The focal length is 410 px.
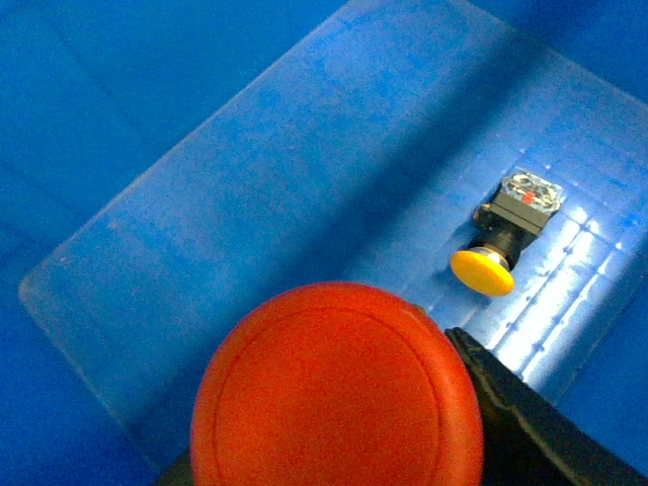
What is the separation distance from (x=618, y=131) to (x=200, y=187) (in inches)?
11.99

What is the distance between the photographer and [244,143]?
301 millimetres

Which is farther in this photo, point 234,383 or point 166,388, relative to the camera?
point 166,388

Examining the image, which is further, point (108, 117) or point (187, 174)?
point (187, 174)

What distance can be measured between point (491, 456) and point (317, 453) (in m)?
0.033

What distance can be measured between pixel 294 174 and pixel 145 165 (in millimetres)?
105

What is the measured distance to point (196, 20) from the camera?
0.795ft

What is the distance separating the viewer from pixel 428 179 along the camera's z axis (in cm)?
29.1

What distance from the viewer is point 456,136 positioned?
0.302 m

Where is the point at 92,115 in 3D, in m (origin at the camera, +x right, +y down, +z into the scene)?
(-0.136, -0.078, 0.230)

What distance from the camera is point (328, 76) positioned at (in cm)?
31.9

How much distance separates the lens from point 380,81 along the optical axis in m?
0.319

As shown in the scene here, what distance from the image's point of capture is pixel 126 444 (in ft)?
0.764

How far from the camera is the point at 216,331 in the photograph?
259 mm

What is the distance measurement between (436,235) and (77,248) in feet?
0.789

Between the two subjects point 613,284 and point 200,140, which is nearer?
point 613,284

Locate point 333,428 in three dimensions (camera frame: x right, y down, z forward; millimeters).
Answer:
(0, 26, 61)
